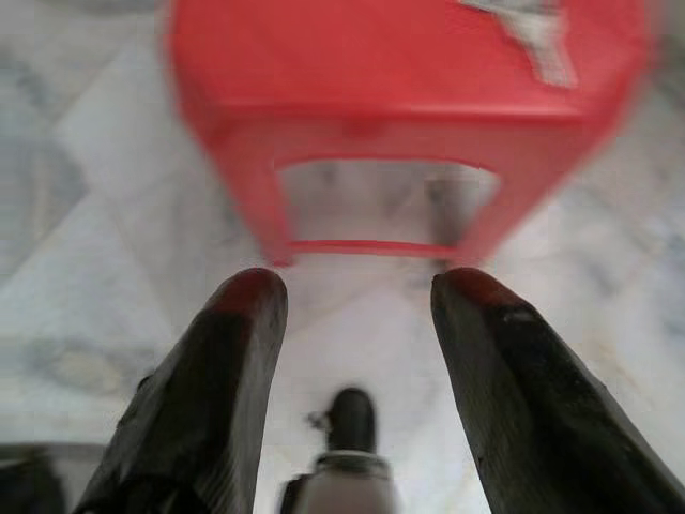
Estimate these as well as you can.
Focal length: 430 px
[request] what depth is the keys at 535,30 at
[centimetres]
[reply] Approx. 22cm.
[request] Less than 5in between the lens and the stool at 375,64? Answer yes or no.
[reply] No.
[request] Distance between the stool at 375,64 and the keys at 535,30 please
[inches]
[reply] Approx. 3in.
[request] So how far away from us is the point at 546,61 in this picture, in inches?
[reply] Approx. 9in.
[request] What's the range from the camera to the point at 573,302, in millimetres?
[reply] Approx. 649mm.
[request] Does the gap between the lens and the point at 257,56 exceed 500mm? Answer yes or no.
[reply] No.
